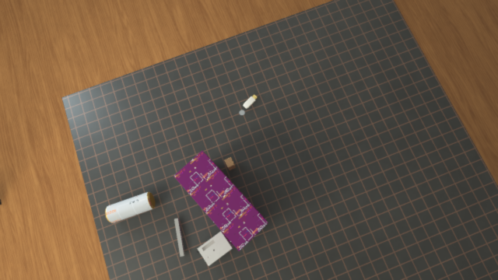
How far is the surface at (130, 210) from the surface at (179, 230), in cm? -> 15
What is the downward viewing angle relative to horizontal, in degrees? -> 78
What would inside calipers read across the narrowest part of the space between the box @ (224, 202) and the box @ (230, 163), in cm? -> 2
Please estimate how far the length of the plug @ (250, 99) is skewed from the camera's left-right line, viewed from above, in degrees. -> 46
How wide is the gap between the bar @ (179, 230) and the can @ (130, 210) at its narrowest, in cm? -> 7
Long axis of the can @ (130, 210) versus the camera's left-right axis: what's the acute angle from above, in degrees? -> 19
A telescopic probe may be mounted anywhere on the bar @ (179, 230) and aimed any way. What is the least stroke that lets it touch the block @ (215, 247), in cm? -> 5
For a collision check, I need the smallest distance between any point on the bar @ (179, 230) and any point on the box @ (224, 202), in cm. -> 10
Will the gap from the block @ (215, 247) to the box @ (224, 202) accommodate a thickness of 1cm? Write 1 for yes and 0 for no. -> 1
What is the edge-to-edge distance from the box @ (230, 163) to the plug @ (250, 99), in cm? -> 18
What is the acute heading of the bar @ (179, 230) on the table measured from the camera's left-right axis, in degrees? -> 78
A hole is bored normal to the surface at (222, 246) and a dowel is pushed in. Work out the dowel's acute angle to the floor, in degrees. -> 90
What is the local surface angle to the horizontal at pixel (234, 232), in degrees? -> 0
